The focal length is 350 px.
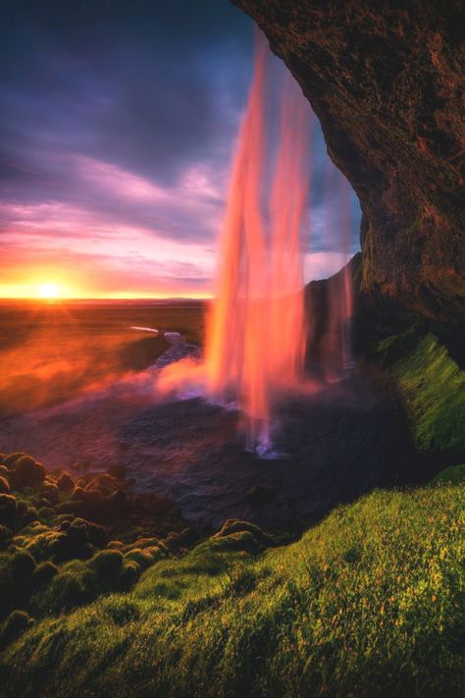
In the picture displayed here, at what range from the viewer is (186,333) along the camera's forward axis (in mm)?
62062

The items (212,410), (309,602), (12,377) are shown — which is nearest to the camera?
(309,602)

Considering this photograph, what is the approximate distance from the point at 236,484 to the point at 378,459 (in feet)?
20.7

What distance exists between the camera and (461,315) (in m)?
25.2

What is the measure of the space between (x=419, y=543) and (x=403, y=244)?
78.3 ft

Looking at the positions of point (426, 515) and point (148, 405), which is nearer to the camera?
point (426, 515)

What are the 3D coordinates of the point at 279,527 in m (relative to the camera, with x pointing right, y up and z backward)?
(1.49, -5.69, -11.31)

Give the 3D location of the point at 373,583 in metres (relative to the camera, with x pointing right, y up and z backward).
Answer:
(2.25, -3.75, -5.68)

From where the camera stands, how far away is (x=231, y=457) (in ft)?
53.0

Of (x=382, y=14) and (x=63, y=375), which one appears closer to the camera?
(x=382, y=14)

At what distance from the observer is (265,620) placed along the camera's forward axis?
5.25 m

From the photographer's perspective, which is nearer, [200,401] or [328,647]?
[328,647]

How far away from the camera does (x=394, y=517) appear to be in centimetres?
851

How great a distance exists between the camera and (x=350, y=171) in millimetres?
26906

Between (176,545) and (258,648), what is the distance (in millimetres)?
5895

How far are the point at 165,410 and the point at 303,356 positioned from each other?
17814mm

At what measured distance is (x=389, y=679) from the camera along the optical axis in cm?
401

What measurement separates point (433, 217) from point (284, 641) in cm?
2198

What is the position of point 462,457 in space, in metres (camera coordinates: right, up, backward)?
(8.82, -4.18, -13.61)

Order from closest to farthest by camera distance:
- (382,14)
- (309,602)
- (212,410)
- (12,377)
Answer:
(309,602), (382,14), (212,410), (12,377)

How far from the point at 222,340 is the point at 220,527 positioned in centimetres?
2229

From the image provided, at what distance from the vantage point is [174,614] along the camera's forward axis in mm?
5988

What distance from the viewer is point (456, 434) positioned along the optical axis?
49.3ft
